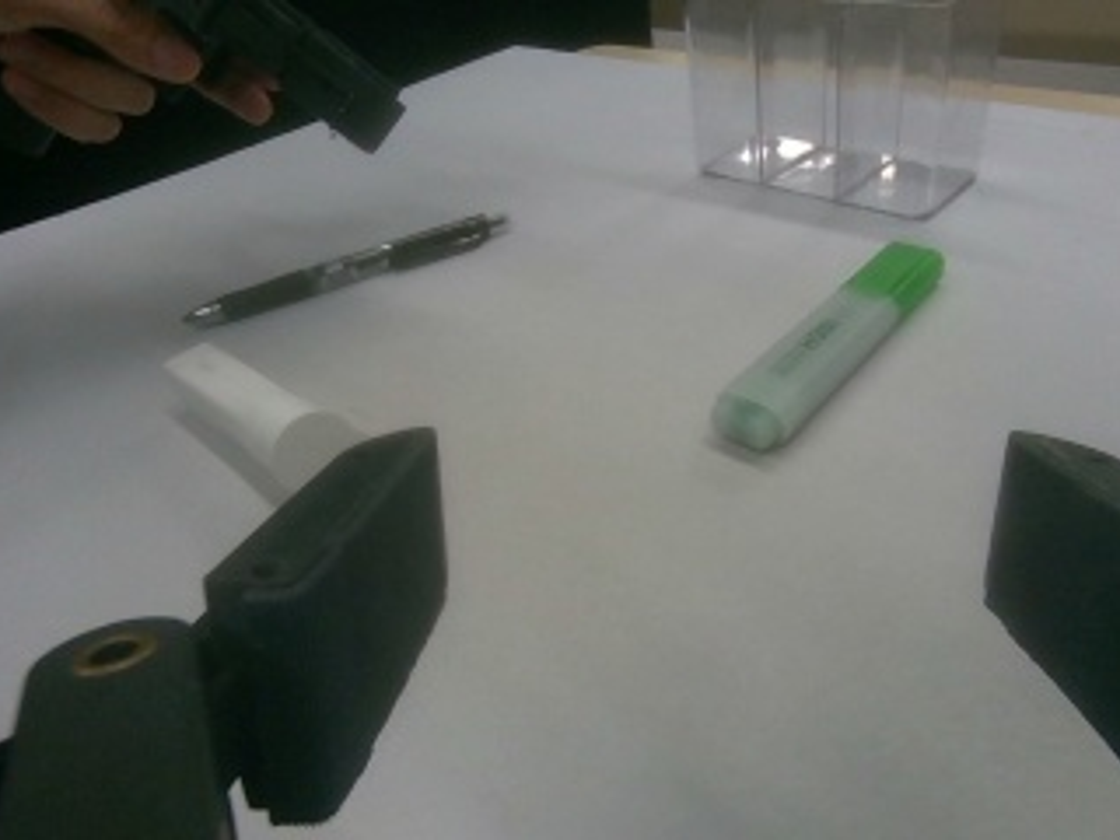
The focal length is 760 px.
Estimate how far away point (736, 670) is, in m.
0.175
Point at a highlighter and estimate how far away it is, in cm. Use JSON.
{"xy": [810, 362], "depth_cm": 23.7}
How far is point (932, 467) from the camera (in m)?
0.217
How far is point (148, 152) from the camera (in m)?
0.805
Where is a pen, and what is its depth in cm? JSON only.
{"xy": [428, 246], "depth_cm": 35.6}
